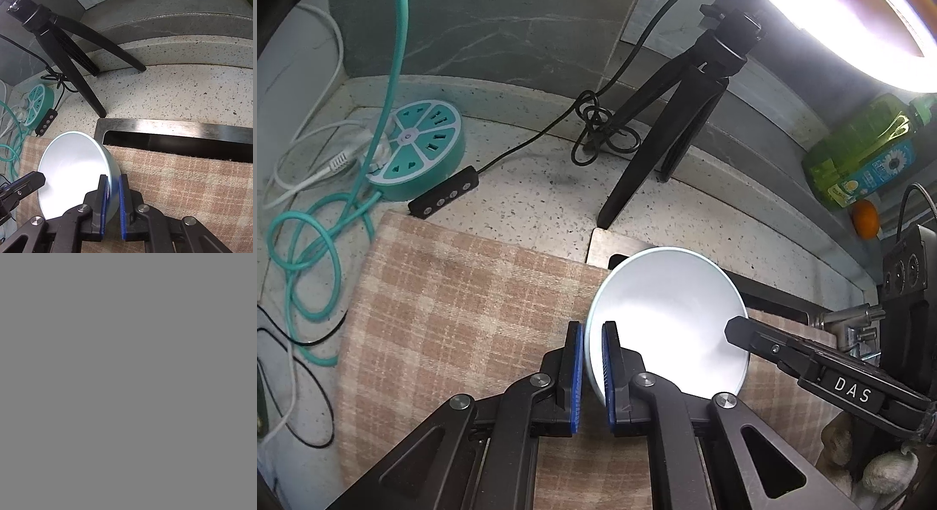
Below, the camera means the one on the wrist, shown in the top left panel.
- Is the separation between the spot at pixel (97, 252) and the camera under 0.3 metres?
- yep
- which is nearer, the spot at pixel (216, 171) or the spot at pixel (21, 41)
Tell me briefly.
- Looks like the spot at pixel (216, 171).
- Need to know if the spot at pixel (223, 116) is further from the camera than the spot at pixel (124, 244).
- yep
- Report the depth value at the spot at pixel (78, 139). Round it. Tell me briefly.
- Maybe 0.15 metres.
